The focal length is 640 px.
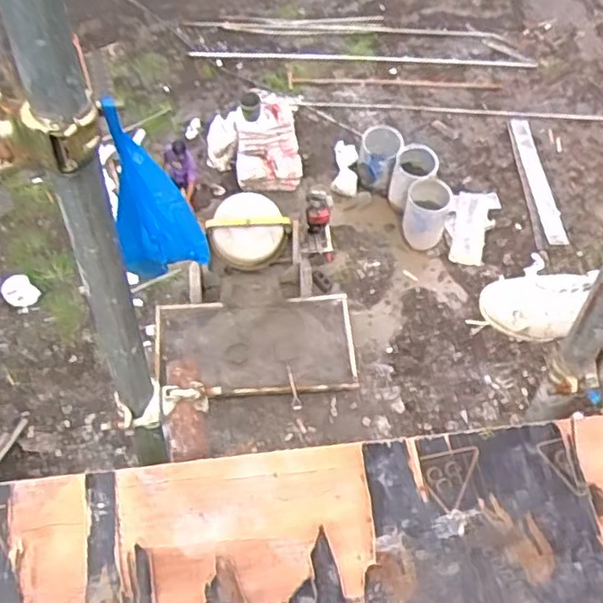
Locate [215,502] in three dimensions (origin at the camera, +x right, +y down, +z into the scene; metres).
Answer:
(-0.101, 0.234, 0.744)

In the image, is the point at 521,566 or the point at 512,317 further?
the point at 512,317

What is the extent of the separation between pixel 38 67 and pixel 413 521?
605 millimetres

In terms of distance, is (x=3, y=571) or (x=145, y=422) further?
(x=145, y=422)

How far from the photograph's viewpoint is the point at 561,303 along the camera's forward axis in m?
0.921

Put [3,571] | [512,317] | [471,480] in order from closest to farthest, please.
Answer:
[3,571] < [471,480] < [512,317]

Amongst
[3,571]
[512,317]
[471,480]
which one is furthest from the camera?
[512,317]

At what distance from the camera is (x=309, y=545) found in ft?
2.375

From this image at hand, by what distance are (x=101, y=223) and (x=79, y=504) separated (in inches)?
13.20

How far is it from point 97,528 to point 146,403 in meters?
0.171

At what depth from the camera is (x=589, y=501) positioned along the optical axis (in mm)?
774

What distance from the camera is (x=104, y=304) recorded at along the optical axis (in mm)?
682

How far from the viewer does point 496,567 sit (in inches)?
28.95

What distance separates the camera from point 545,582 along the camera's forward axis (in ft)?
2.399

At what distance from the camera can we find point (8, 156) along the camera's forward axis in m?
0.559

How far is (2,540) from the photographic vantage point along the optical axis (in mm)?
707

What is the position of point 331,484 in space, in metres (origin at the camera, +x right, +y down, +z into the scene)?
(0.035, 0.218, 0.764)

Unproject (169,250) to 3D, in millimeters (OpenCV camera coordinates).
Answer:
(-150, -58, 728)

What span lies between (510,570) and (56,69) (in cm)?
69.0

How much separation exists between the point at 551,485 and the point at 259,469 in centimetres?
35.5

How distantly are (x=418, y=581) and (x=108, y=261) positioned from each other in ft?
1.597

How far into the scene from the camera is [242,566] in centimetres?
71.0
